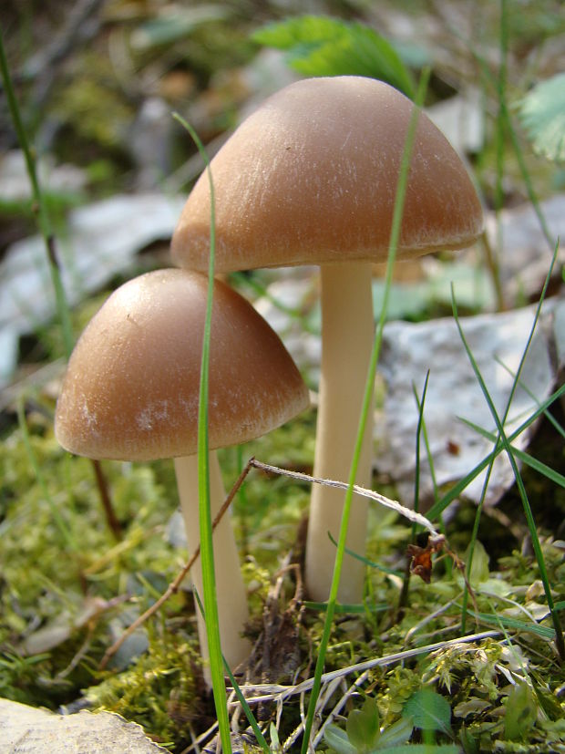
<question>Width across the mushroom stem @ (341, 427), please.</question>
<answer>Roughly 0.4 in.</answer>
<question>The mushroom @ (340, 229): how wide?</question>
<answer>Roughly 1.9 in.</answer>
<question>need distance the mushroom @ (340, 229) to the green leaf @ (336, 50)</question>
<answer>Roughly 2.7 in.</answer>
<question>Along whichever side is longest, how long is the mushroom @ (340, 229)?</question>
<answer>Roughly 3.3 in.</answer>
